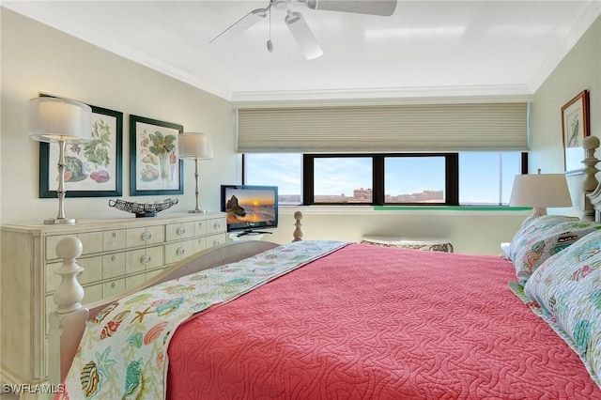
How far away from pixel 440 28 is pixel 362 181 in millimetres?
2024

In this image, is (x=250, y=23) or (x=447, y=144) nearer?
(x=250, y=23)

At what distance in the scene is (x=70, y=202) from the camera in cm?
241

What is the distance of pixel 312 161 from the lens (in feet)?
13.9

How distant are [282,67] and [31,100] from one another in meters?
1.96

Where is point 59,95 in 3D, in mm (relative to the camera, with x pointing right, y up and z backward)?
(-1651, 717, -2326)

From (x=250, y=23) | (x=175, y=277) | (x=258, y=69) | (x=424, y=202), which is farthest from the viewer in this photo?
(x=424, y=202)

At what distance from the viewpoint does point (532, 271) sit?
1.37m

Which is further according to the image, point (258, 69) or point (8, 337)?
point (258, 69)

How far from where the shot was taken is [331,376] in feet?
2.34

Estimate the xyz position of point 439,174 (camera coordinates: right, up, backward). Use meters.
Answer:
(1.64, 0.31, -4.02)

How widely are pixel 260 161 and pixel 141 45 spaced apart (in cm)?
192

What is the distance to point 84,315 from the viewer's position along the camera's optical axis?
1.05 metres

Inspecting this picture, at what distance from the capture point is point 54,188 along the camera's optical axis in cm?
229

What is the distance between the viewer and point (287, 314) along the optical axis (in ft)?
3.30

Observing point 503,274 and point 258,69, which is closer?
point 503,274

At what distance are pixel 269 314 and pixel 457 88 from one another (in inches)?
140

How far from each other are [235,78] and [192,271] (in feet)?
8.30

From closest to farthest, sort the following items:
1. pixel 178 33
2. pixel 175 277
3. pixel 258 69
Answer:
pixel 175 277 → pixel 178 33 → pixel 258 69

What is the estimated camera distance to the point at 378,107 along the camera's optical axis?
3902 mm

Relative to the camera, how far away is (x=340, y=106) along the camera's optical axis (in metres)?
3.94

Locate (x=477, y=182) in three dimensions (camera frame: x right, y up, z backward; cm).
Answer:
(205, 20, -394)

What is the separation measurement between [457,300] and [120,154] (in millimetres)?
2662
